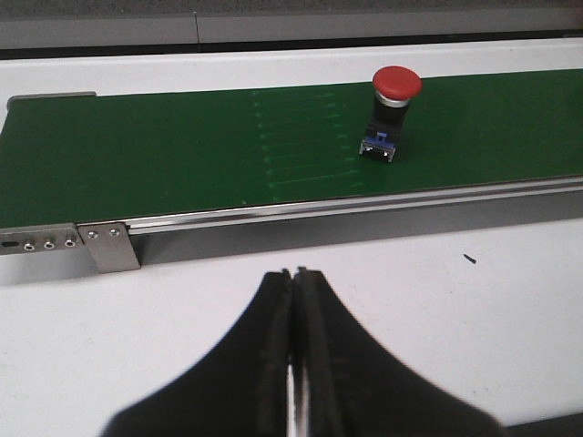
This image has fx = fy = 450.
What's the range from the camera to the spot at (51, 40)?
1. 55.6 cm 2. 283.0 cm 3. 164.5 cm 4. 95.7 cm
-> 1
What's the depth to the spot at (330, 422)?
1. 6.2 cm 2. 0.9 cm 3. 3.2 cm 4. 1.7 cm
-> 1
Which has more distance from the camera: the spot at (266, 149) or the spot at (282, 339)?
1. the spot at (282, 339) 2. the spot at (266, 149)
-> 2
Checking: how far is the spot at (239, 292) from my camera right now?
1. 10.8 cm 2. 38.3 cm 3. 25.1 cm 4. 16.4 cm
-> 2
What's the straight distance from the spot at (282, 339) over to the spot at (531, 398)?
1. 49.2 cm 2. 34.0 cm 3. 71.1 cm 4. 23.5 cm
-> 2
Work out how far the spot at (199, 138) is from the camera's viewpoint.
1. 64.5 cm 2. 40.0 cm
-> 2
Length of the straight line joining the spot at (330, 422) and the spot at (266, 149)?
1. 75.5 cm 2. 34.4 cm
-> 2
